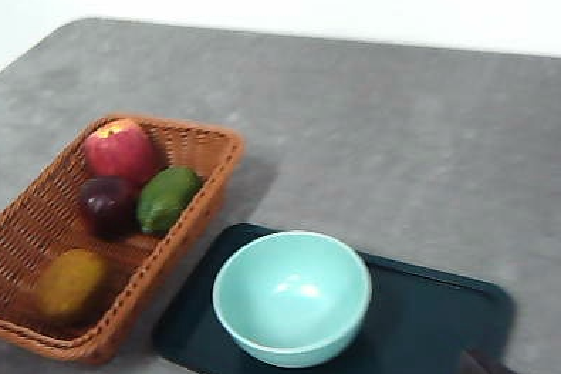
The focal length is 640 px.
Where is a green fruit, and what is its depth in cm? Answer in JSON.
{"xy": [173, 185], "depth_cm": 60.6}
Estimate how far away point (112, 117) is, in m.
0.695
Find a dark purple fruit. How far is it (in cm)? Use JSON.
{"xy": [107, 199], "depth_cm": 60.6}
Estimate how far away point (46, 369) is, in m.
0.556
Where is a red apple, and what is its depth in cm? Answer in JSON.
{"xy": [120, 150], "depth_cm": 64.4}
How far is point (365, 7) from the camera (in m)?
0.827
